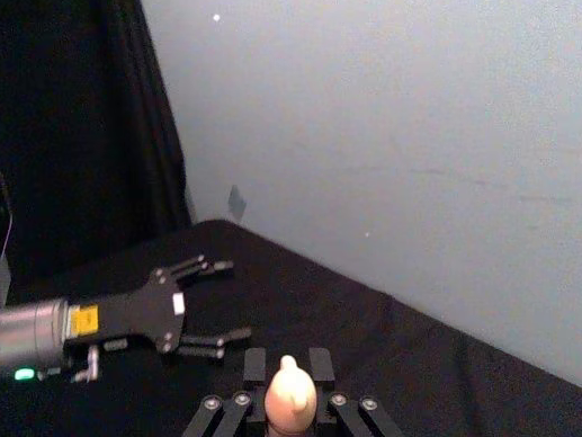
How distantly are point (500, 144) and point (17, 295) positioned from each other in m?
0.73

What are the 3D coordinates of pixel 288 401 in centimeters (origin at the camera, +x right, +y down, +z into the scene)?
(-0.1, 5.5, 13.2)

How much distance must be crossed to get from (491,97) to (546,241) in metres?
0.14

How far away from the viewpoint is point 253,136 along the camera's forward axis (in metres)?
0.72

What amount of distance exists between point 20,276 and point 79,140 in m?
0.30

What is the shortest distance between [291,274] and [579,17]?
1.481 ft

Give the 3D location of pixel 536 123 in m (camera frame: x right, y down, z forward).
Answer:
(0.201, -0.078, 0.372)

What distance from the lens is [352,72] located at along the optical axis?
0.51m

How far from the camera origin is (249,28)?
0.63 meters

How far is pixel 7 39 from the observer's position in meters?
0.77

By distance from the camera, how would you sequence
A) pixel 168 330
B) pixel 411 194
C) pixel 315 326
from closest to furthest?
pixel 168 330, pixel 411 194, pixel 315 326

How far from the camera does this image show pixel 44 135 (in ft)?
2.74

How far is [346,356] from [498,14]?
35.3 cm

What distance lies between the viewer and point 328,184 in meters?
0.61

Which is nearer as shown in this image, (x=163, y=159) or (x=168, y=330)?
(x=168, y=330)

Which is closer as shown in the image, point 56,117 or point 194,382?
point 194,382

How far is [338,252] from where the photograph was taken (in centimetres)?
64.4

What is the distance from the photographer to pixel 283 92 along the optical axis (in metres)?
0.62

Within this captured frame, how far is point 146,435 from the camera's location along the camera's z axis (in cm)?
40.8

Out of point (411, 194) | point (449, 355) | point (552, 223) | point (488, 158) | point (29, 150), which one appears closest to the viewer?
point (552, 223)

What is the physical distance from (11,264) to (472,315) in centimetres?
82.9

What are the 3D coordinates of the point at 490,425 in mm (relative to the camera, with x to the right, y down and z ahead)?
(169, 176, 382)

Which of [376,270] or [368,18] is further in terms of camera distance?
[376,270]
